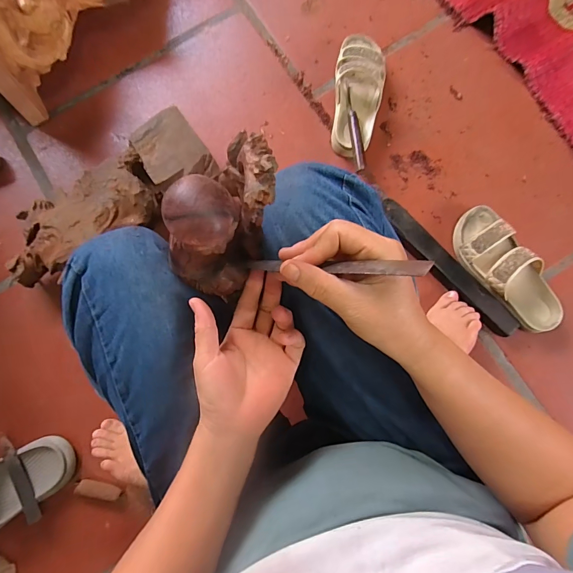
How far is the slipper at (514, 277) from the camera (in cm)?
59.8
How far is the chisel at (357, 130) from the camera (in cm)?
63.6
